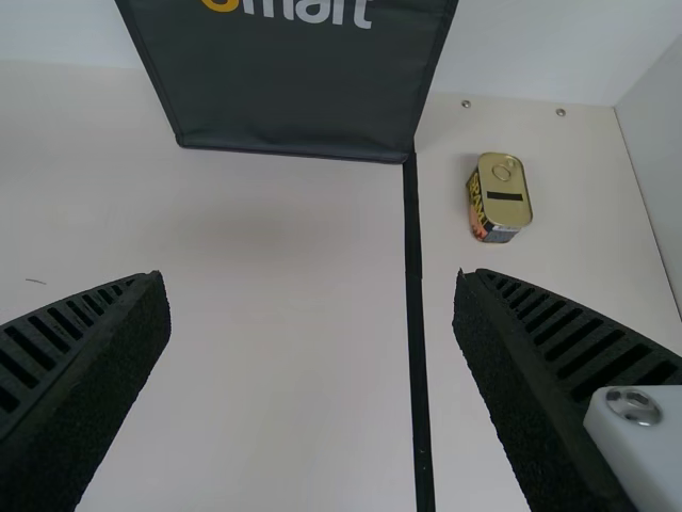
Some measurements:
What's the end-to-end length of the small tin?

105 millimetres.

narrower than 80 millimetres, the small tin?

Yes.

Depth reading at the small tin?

462 millimetres.

